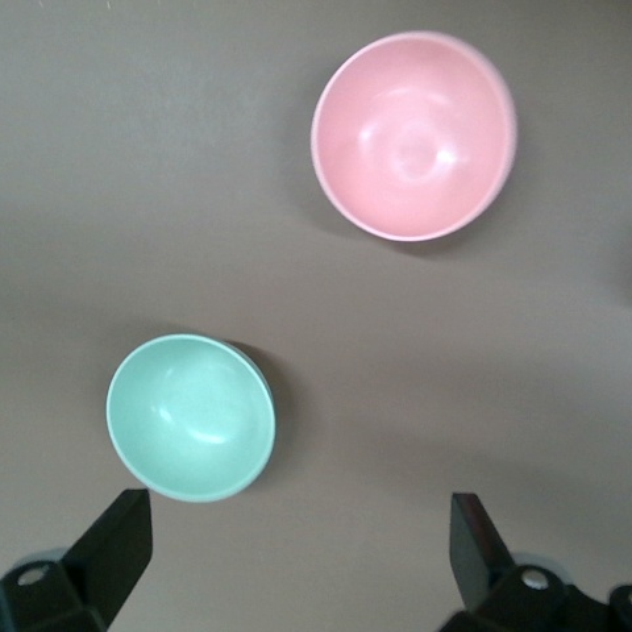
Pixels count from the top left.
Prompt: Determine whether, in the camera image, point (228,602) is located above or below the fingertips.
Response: Below.

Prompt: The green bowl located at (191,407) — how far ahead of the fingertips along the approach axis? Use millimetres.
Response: About 282 mm.

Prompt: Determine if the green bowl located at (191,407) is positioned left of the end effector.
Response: Yes.

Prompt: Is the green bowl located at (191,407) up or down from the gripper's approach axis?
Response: Down.

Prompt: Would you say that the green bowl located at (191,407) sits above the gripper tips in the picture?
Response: Yes.

